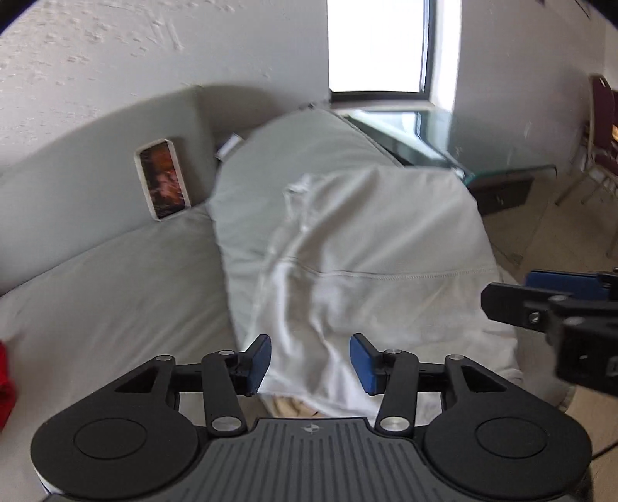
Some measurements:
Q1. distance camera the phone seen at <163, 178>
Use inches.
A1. about 19 inches

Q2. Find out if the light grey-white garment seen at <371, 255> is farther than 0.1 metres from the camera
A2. yep

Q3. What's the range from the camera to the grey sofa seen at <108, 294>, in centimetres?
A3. about 36 centimetres

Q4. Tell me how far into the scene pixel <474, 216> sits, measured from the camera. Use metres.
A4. about 0.22 metres

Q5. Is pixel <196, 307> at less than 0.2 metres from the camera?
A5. nope

